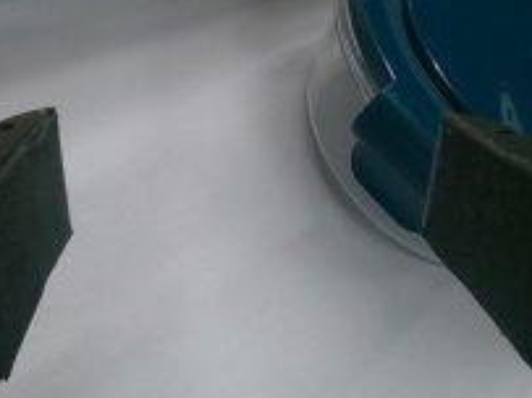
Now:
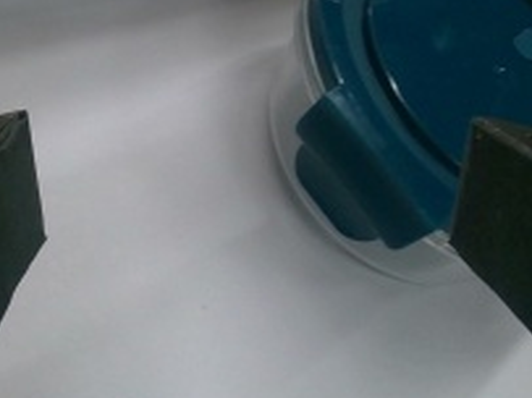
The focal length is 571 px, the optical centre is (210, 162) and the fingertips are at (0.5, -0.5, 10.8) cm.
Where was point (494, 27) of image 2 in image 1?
[525, 11]
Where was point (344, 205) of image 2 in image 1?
[408, 203]
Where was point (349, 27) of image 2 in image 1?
[393, 21]
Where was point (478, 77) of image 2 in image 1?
[519, 62]
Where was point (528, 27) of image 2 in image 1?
out of view
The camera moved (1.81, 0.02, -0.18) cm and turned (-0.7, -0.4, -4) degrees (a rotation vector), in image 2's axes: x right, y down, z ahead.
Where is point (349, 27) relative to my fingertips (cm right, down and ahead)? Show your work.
Match in image 1: (393, 21)
Lens distortion: small
Corrected for the turn = (393, 21) rotated by (0.7, 0.4, 4) degrees = (408, 27)
Shift in x = 408 - 349 = 59 px
Pixels from centre = 408 - 210 = 198 px
Depth = (focal length × move right - pixels from centre × move ahead) / shift = (571 × 1.81 - 198 × (-0.18)) / 59 = (1033.51 - (-35.64)) / 59 = 1069.15 / 59 = 18.1 cm
Right of the camera = (x - centre x) × depth / focal length = (349 - 210) × 18.1 / 571 = 4.4 cm
Down from the camera = (y - centre y) × depth / focal length = (27 - 162) × 18.1 / 571 = -4.3 cm
Offset = (right, down, depth) - fingertips = (4.4, -4.3, 18.1) - (0.5, -0.5, 10.8) = (3.9, -3.8, 7.3) cm
If I closed now, would that point be between the fingertips? no
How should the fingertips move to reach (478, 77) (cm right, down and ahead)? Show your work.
Match in image 1: (519, 62)
Lens distortion: small
Corrected for the turn = (519, 62) rotated by (0.7, 0.4, 4) degrees = (531, 76)
Shift in x = 531 - 478 = 53 px
Pixels from centre = 531 - 210 = 321 px
Depth = (focal length × move right - pixels from centre × move ahead) / shift = (571 × 1.81 - 321 × (-0.18)) / 53 = (1033.51 - (-57.78)) / 53 = 1091.29 / 53 = 20.6 cm
Right of the camera = (x - centre x) × depth / focal length = (478 - 210) × 20.6 / 571 = 9.7 cm
Down from the camera = (y - centre y) × depth / focal length = (77 - 162) × 20.6 / 571 = -3.1 cm
Offset = (right, down, depth) - fingertips = (9.7, -3.1, 20.6) - (0.5, -0.5, 10.8) = (9.2, -2.6, 9.8) cm
If I closed now, would that point be between the fingertips? no
